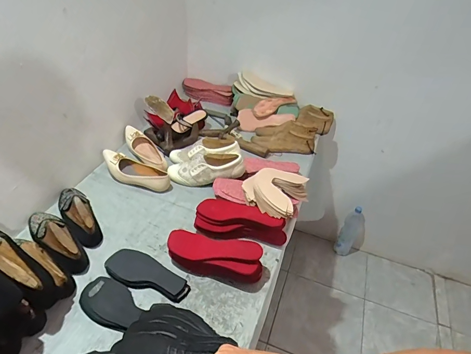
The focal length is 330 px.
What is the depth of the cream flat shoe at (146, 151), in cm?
116.0
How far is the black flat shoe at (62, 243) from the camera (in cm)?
84.4
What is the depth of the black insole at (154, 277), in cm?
80.9
